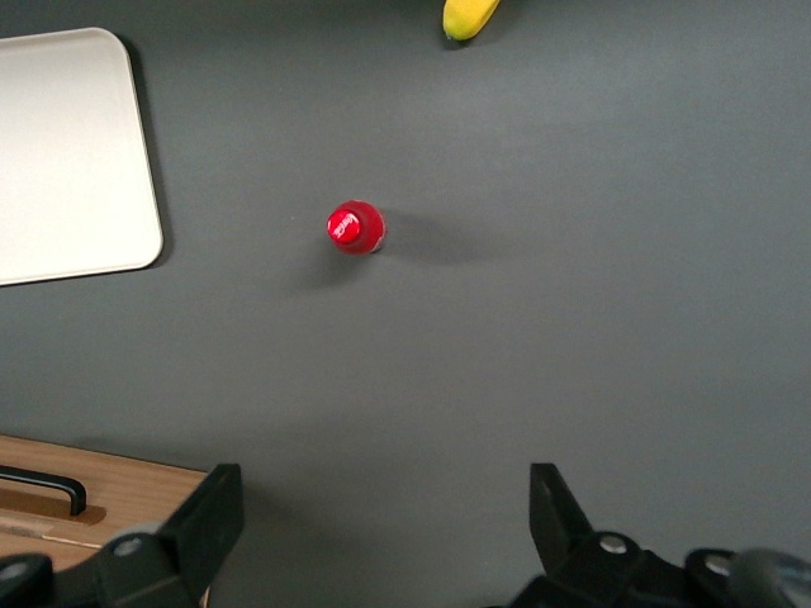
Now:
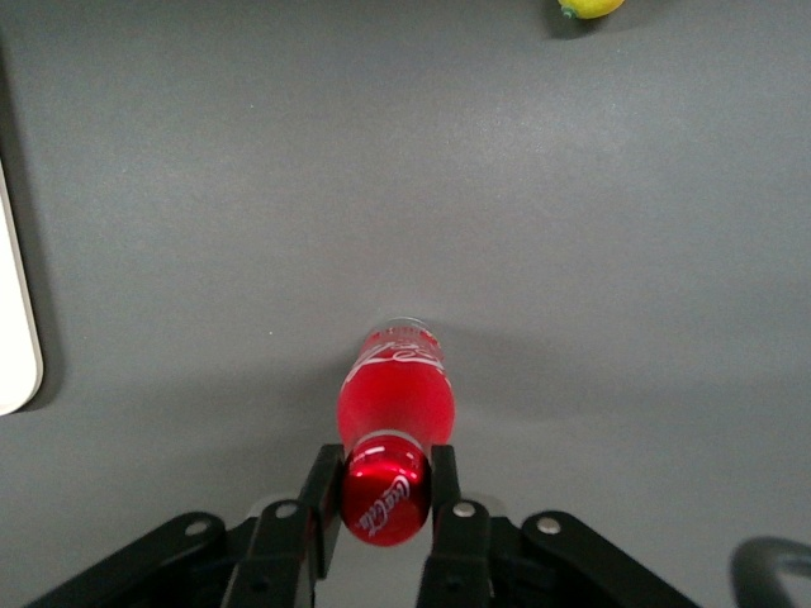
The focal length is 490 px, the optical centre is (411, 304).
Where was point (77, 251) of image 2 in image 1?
[182, 173]
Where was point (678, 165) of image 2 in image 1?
[517, 118]
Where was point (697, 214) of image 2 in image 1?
[528, 146]
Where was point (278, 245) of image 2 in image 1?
[296, 167]
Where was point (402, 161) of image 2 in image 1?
[364, 119]
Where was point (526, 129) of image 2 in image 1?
[432, 100]
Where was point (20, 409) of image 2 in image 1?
[149, 266]
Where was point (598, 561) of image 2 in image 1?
on the gripper
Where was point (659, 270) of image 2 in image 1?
[509, 178]
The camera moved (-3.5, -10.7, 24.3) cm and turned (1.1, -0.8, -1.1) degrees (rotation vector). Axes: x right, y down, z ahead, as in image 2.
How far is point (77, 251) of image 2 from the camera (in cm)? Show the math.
Match in image 1: (182, 173)
Lens distortion: small
Corrected for the turn = (182, 173) rotated by (-1.1, 0.8, 1.1) degrees = (194, 180)
Shift in x = 194 − 77 = 117 px
Pixels from centre = 194 − 411 = -217 px
Depth = (focal length × move right − pixels from centre × move ahead) / shift = (490 × (-3.5) − (-217) × 24.3) / 117 = (-1715 − (-5273.1)) / 117 = 3558.1 / 117 = 30.4 cm
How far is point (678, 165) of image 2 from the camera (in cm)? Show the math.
Match in image 1: (517, 118)
Lens distortion: small
Corrected for the turn = (517, 118) rotated by (-1.1, 0.8, 1.1) degrees = (527, 130)
Shift in x = 527 − 678 = -151 px
Pixels from centre = 527 − 411 = 116 px
Depth = (focal length × move right − pixels from centre × move ahead) / shift = (490 × (-3.5) − 116 × 24.3) / (-151) = (-1715 − 2818.8) / (-151) = -4533.8 / (-151) = 30.0 cm
